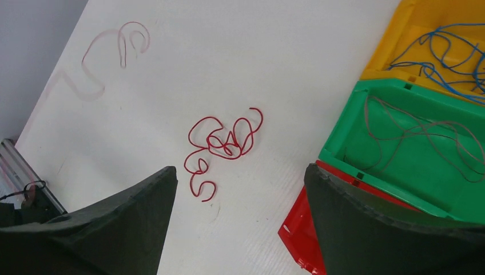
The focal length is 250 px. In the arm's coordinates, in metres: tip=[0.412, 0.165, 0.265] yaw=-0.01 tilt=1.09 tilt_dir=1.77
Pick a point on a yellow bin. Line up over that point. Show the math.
Yellow bin: pixel (420, 14)
Spot straight below the gripper: (303, 176)
Error right in the image ~ 0.165 m
Error up in the image ~ 0.210 m
Image right, in the arm's axes = (cos(yaw), sin(yaw)) = (cos(-0.01), sin(-0.01)) = (1.000, -0.010)
Image up, in the arm's axes = (-sin(yaw), cos(yaw)) = (0.010, 1.000)
Move = error right * image right + error up * image up = 0.165 * (1.000, -0.010) + 0.210 * (0.010, 1.000) = (0.167, 0.208) m
Target = tip + move = (0.412, 0.165) + (0.167, 0.208) = (0.579, 0.373) m
Distance to move = sqrt(0.167**2 + 0.208**2) = 0.267 m
Lined up before the move (within 0.02 m)? 0.267 >= 0.02, so no
